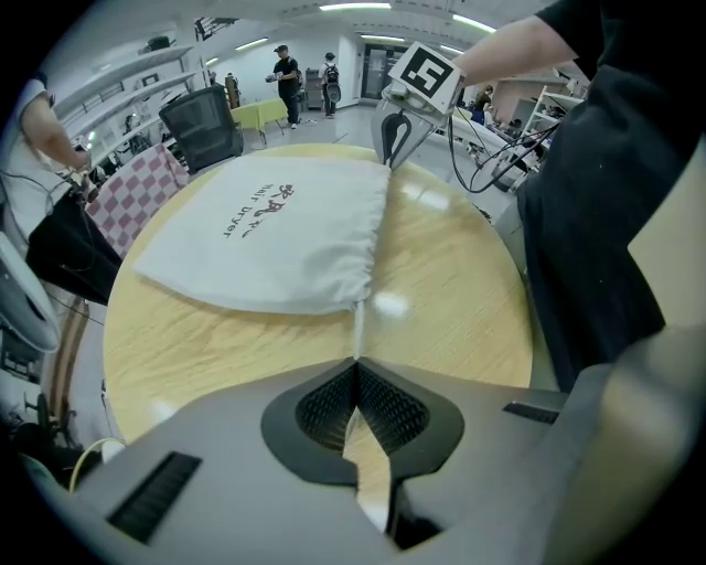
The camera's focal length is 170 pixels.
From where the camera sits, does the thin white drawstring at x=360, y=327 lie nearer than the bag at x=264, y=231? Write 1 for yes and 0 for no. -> 1
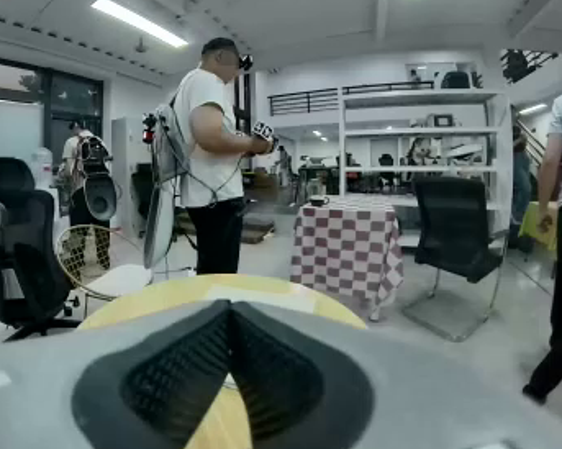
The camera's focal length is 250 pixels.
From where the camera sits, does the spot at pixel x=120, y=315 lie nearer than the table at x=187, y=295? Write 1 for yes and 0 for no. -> 1
